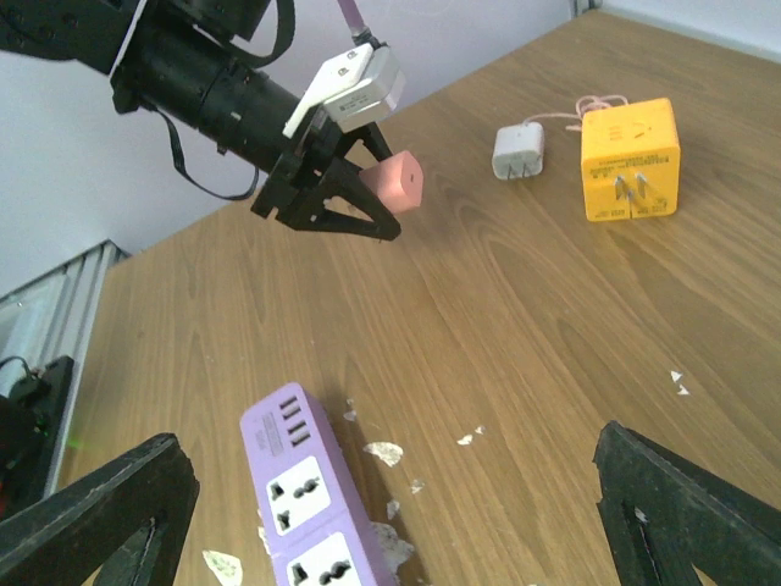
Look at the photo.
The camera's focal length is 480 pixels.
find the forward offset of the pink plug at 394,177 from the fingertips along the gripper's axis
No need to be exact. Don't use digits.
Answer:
Two hundred sixty-one millimetres.
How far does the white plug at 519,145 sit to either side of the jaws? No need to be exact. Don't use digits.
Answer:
Right: one hundred nine millimetres.
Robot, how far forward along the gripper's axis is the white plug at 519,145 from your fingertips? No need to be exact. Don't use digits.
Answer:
Three hundred fifty-six millimetres.
